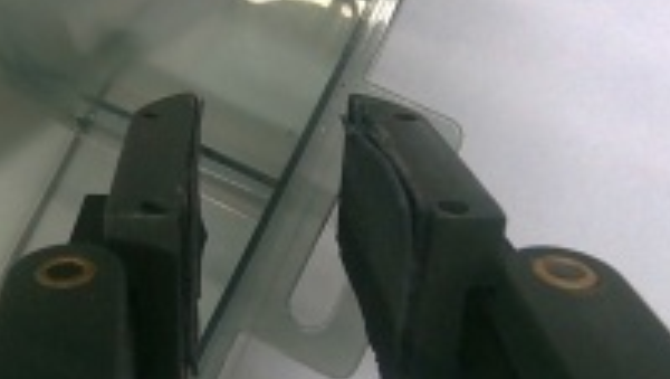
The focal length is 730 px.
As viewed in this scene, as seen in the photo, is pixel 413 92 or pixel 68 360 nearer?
pixel 68 360

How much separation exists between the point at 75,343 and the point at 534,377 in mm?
39

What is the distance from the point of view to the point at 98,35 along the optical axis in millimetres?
146

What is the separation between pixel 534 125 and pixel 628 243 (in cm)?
2.6

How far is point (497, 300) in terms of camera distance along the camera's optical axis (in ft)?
0.245

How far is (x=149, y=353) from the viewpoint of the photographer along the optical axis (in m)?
0.076

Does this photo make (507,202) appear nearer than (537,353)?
No

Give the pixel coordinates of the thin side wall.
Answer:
(343, 75)

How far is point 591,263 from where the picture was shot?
0.079 metres

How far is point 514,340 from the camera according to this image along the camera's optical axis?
71mm

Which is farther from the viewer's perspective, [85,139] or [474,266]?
[85,139]

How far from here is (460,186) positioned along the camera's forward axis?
0.080 meters

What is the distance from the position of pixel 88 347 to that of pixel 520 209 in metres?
0.100

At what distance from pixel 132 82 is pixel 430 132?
0.075m

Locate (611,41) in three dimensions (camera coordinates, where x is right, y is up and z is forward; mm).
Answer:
(52, 29, 148)

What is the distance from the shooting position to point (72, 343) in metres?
0.060

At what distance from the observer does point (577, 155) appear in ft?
0.475

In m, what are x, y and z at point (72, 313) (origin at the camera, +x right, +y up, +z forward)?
(-0.024, -0.011, 0.064)
